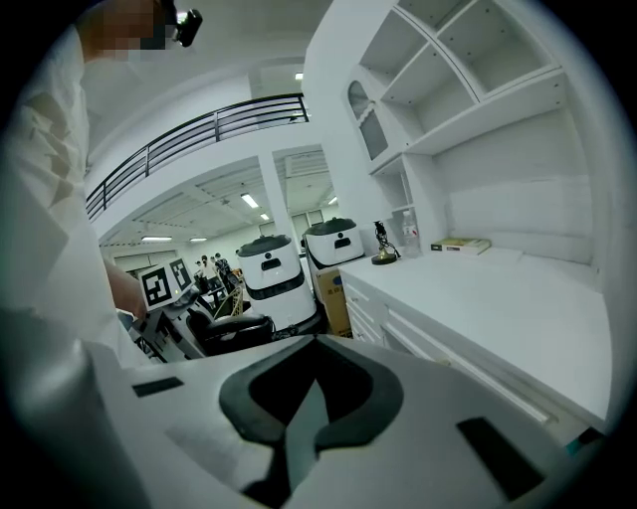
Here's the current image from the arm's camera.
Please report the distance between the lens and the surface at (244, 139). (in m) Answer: Roughly 1.887 metres
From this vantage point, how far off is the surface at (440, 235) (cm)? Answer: Roughly 65.9 centimetres
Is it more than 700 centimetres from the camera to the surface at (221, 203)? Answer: No
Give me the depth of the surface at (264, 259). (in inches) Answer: Roughly 46.9 inches
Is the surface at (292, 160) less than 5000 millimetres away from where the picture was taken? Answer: Yes
